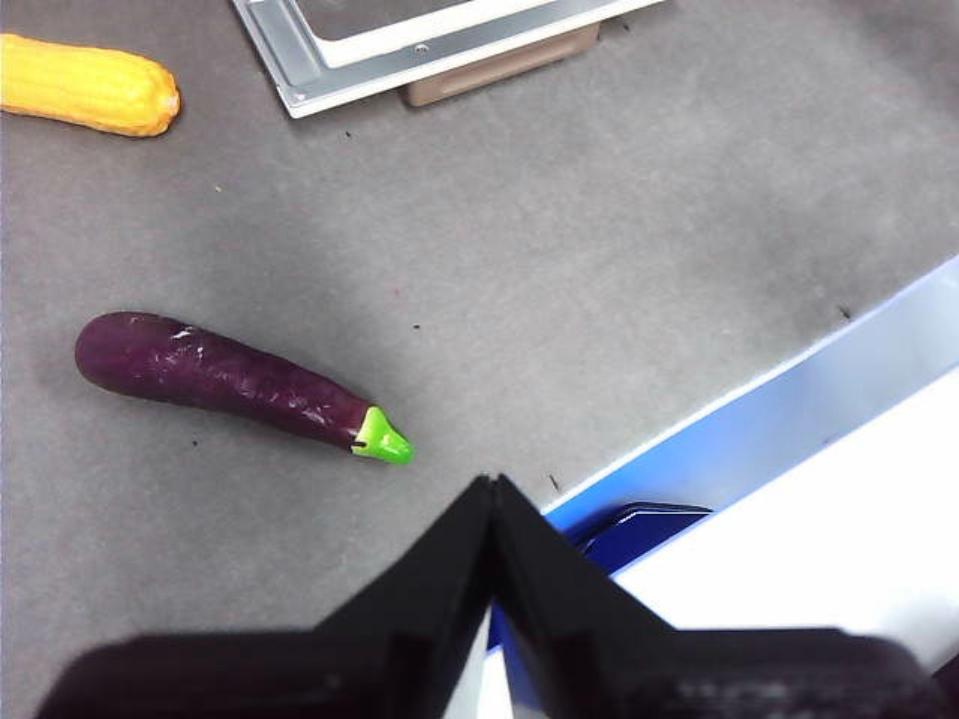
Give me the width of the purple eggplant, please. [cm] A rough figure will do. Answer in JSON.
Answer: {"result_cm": 3}
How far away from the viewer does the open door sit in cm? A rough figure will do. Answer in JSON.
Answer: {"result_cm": 39}
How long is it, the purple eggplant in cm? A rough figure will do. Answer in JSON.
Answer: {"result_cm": 15}
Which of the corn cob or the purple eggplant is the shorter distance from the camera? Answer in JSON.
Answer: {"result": "purple eggplant"}
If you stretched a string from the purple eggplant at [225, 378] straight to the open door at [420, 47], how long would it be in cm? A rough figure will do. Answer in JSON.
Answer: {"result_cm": 22}
